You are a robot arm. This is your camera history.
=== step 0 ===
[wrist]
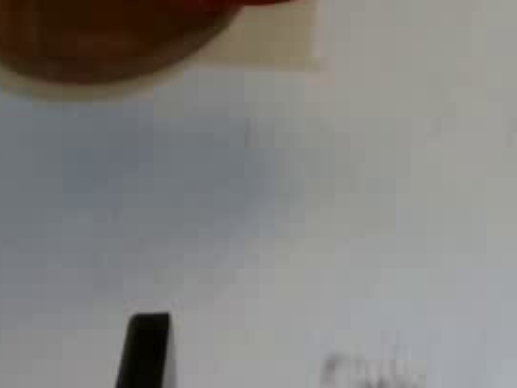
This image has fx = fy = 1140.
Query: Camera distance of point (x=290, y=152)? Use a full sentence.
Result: Seen from the camera, point (x=290, y=152) lies at a depth of 40.3 cm.
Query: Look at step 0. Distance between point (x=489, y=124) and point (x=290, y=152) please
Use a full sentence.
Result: Measured in 3D, the distance from point (x=489, y=124) to point (x=290, y=152) is 7.0 cm.
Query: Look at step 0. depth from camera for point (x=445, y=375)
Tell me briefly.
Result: Point (x=445, y=375) has a depth from the camera of 37.7 cm.
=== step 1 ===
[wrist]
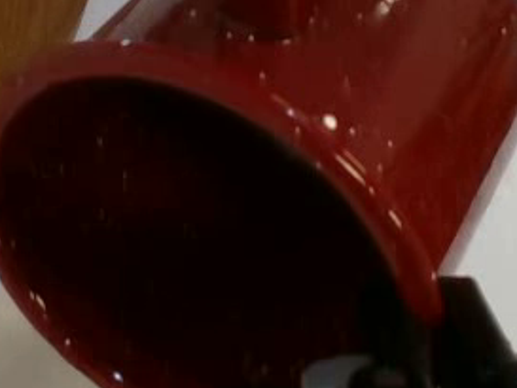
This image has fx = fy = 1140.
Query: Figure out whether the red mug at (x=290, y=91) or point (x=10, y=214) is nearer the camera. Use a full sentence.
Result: Out of point (x=10, y=214) and the red mug at (x=290, y=91), closest to the camera is the red mug at (x=290, y=91).
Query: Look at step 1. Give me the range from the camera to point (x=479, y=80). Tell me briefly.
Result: Measured from the camera, point (x=479, y=80) is 19.8 cm away.
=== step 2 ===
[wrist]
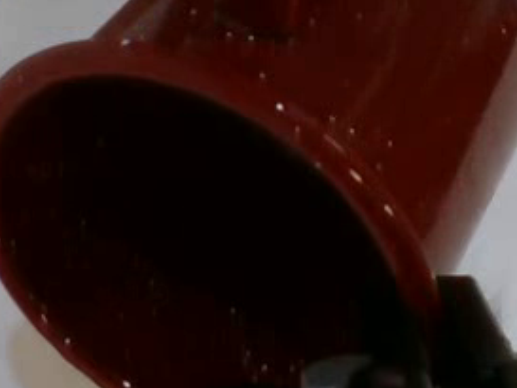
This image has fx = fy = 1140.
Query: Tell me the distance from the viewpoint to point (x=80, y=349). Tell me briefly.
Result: From the lens, point (x=80, y=349) is about 22.0 cm away.
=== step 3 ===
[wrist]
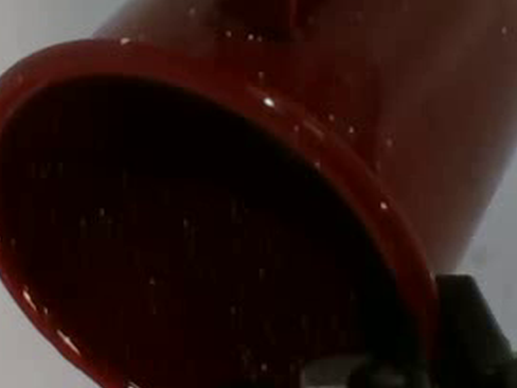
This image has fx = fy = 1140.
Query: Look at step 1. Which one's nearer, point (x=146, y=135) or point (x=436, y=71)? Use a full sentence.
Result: Comparing point (x=146, y=135) and point (x=436, y=71), the smaller distance from the camera belongs to point (x=436, y=71).
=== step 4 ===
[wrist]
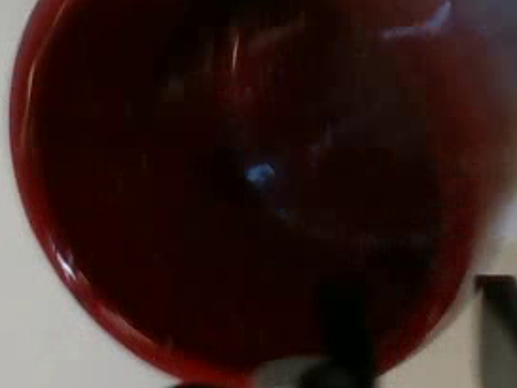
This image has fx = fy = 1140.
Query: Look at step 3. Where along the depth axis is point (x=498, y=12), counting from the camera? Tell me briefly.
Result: The picture puts point (x=498, y=12) at a depth of 20.9 cm.
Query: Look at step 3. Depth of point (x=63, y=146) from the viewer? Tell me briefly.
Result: In camera coordinates, point (x=63, y=146) has a depth of 21.6 cm.
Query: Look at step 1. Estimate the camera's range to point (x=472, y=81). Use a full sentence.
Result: From where the picture was taken, point (x=472, y=81) is about 19.5 cm away.
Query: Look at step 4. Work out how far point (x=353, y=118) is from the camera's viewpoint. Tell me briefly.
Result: The camera sees point (x=353, y=118) at a depth of 27.7 cm.
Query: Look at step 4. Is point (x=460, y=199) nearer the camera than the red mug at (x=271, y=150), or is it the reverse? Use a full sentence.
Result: When point (x=460, y=199) and the red mug at (x=271, y=150) are compared by distance to the camera, the closer is point (x=460, y=199).
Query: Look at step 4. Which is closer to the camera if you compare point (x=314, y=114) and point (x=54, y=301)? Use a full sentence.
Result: From the camera's viewpoint, the closer of point (x=314, y=114) and point (x=54, y=301) is point (x=314, y=114).
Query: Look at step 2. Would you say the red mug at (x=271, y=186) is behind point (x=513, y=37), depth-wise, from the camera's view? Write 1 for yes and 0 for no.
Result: 1
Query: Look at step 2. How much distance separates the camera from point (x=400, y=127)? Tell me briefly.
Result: The z-distance from the camera to point (x=400, y=127) is 17.5 cm.
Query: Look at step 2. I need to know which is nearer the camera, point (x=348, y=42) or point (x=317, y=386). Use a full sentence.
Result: Looking at point (x=348, y=42) and point (x=317, y=386), what sits nearer the lens is point (x=317, y=386).
